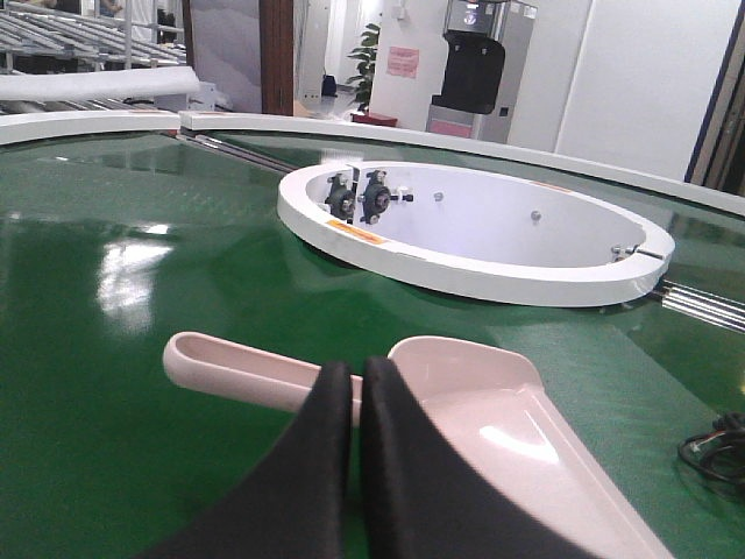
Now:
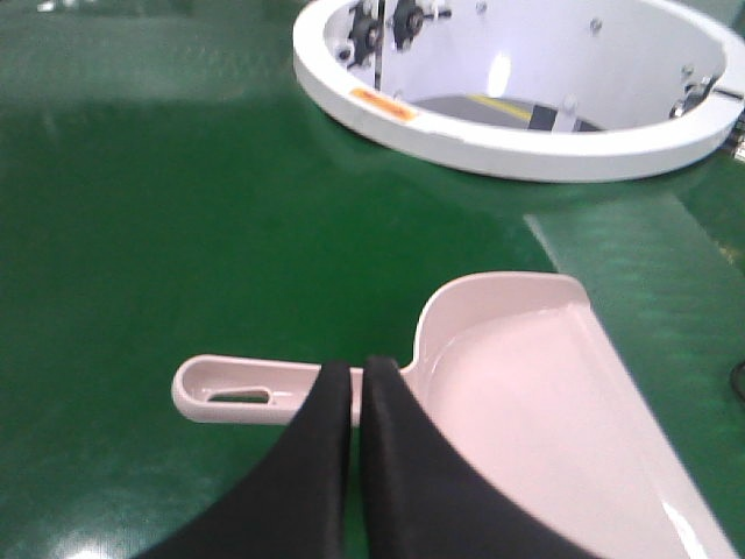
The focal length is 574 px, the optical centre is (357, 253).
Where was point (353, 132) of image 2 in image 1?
[327, 257]
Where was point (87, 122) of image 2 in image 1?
[85, 231]
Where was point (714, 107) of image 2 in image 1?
[640, 259]
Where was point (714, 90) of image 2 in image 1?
[638, 251]
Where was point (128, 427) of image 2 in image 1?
[91, 452]
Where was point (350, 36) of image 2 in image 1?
[327, 201]
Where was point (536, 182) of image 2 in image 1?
[490, 303]
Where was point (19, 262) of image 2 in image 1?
[1, 320]
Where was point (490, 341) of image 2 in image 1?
[453, 408]
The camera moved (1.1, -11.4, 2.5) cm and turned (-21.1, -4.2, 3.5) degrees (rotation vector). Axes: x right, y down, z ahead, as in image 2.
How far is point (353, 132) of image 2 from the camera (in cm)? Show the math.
In image 1: (327, 257)
Lens distortion: small
Without the rotation = (327, 257) rotated by (21.1, 4.2, -3.5) degrees = (362, 37)
Parallax in y = 37 − 132 = -95 px
Pixels from centre = 37 − 253 = -216 px
Depth = (focal length × move down − pixels from centre × move ahead) ÷ parallax = (574 × (-11.4) − (-216) × 2.5) ÷ (-95) = (-6543.6 − (-540)) ÷ (-95) = -6003.6 ÷ (-95) = 63.2 cm
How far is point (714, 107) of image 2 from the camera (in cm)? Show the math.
In image 1: (640, 259)
Lens distortion: small
Without the rotation = (640, 259) rotated by (21.1, 4.2, -3.5) degrees = (712, 12)
Parallax in y = 12 − 107 = -95 px
Pixels from centre = 12 − 253 = -241 px
Depth = (focal length × move down − pixels from centre × move ahead) ÷ parallax = (574 × (-11.4) − (-241) × 2.5) ÷ (-95) = (-6543.6 − (-602.5)) ÷ (-95) = -5941.1 ÷ (-95) = 62.5 cm
